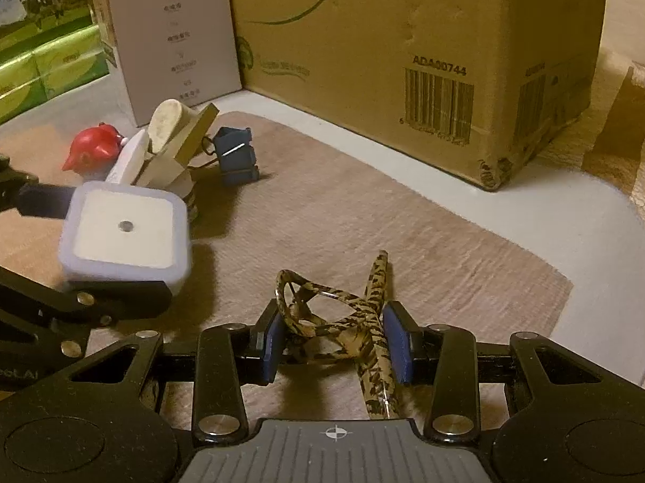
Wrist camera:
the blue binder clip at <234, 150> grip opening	0.03 metres.
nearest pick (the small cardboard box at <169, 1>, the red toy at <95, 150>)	The red toy.
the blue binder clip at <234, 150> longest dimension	0.04 metres.
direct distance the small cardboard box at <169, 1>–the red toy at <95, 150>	0.17 metres.
